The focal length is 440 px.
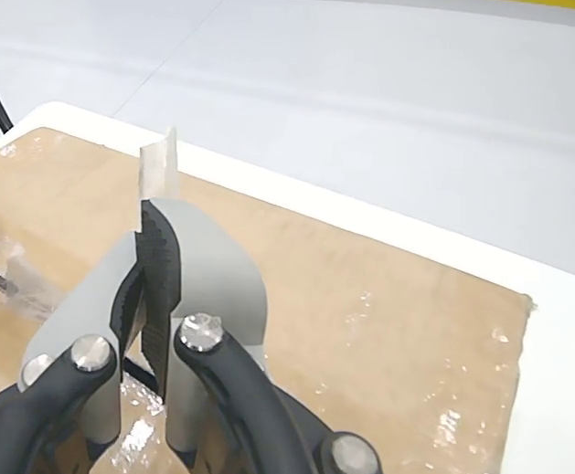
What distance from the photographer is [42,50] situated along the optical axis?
1.688m

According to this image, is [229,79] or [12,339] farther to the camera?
[229,79]

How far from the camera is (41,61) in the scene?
5.368 ft

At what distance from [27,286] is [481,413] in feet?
0.620

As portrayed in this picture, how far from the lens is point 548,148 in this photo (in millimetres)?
1362

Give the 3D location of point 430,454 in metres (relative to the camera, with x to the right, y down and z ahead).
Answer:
(0.044, 0.071, 0.162)

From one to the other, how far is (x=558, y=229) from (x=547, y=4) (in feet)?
3.544

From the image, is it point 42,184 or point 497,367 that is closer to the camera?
point 497,367

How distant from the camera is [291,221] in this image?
231 mm

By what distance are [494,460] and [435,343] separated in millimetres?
42

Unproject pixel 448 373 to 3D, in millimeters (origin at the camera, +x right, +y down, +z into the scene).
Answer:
(55, 51, 183)

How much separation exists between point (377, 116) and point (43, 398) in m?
1.447

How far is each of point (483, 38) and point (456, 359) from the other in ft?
5.773

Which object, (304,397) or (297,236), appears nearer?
(304,397)

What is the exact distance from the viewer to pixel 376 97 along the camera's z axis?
1.484 meters

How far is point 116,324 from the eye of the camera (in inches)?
3.43

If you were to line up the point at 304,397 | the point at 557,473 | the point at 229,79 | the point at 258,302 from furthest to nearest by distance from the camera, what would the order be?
the point at 229,79 > the point at 557,473 > the point at 304,397 > the point at 258,302

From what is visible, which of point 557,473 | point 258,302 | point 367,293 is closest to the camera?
point 258,302

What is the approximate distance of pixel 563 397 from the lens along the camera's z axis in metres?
0.364

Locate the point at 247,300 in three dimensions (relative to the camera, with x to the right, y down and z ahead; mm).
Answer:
(-8, 14, 88)

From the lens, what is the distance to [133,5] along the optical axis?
1911 millimetres

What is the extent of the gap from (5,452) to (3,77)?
2003 millimetres

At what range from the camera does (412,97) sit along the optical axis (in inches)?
58.54
